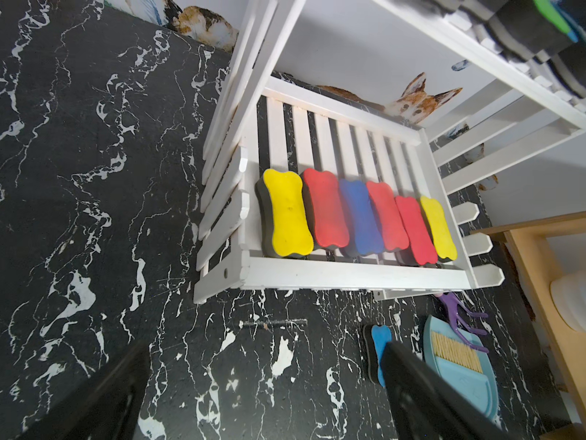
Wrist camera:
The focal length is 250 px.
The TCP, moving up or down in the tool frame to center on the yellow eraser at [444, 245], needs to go 0.063 m down.
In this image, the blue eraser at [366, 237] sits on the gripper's right.
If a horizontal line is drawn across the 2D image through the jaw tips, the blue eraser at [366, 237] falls above it.
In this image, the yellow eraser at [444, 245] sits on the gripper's right.
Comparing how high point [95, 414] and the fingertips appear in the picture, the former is lower.
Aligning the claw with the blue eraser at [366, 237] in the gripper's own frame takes 0.090 m right and 0.030 m down.
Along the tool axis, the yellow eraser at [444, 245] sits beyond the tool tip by 0.166 m.
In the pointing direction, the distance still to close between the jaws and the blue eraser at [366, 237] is 0.129 m.
